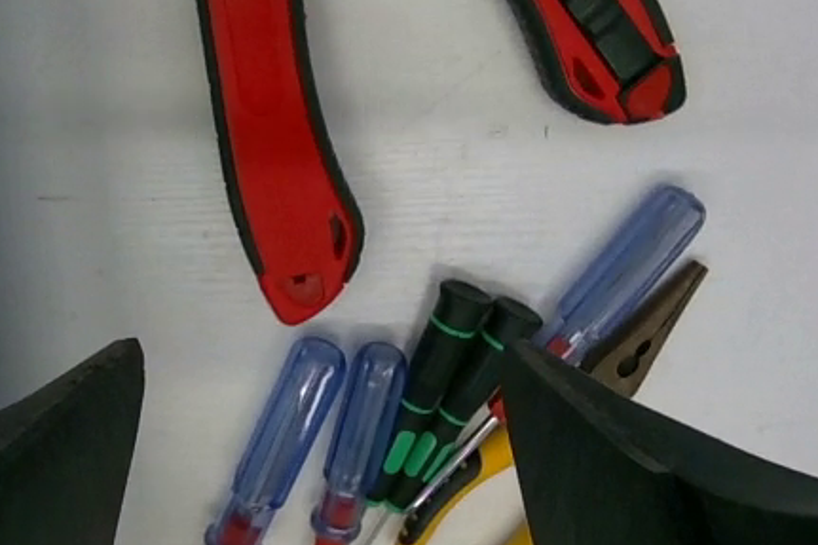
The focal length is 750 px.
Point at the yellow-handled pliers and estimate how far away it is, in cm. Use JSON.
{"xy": [619, 363], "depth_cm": 27.4}
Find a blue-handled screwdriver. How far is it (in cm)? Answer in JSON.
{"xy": [312, 376], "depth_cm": 26.1}
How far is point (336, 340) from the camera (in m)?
0.27
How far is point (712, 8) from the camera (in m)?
0.24
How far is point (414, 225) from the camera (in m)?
0.26
